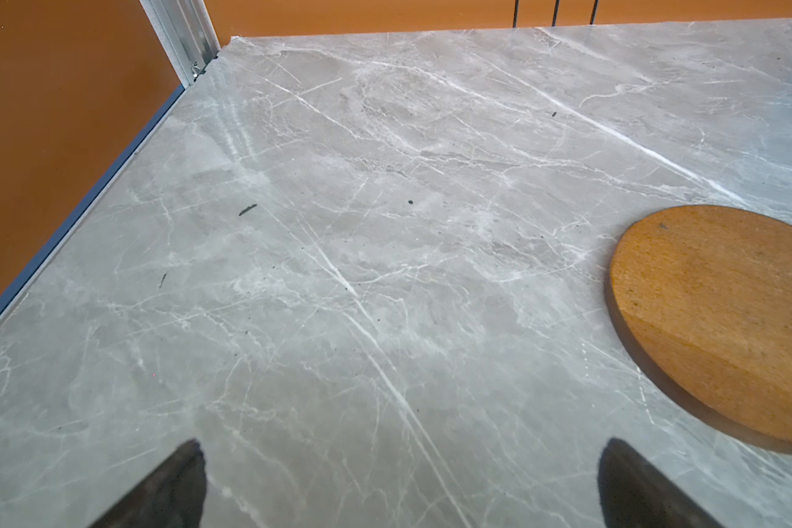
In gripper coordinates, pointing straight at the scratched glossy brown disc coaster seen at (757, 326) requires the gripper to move down.
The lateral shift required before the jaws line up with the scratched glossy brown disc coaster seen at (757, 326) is 14.8 centimeters to the right.
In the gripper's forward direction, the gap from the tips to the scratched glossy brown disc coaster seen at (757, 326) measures 7.1 centimeters.
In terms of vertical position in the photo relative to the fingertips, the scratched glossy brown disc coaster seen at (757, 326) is further up.
